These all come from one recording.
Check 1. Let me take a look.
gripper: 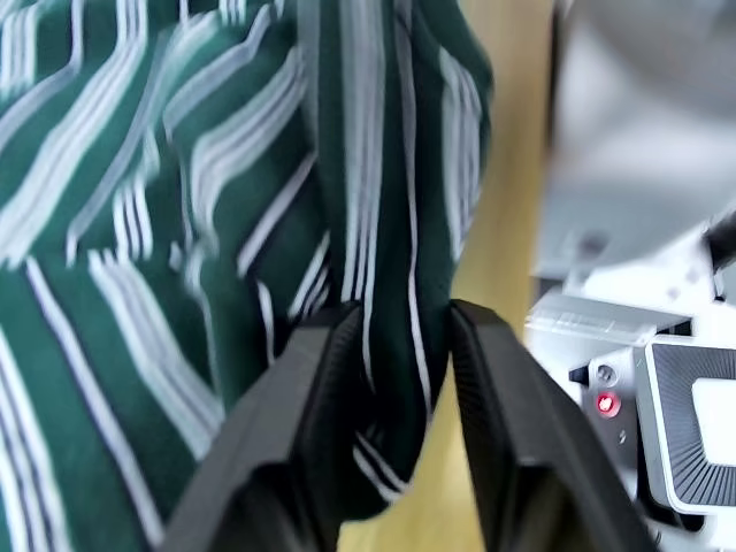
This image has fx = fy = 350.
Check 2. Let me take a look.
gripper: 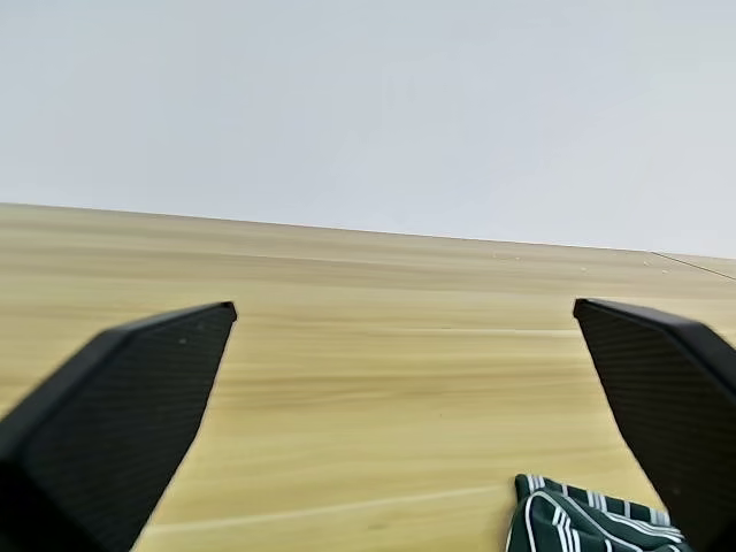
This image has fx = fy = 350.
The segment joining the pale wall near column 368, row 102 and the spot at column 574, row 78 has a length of 36.7 cm.
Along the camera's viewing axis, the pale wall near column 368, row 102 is 56.9 cm out.
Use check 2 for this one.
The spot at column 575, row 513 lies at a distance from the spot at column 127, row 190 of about 70.2 cm.
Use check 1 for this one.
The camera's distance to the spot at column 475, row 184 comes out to 11.2 cm.
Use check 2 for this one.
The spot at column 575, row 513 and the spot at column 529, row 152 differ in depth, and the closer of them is the spot at column 575, row 513.
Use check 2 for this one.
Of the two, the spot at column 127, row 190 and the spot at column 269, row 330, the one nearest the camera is the spot at column 269, row 330.
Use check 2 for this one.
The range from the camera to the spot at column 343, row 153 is 59.4 cm.
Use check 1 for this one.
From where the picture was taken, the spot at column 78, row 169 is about 14.5 cm away.
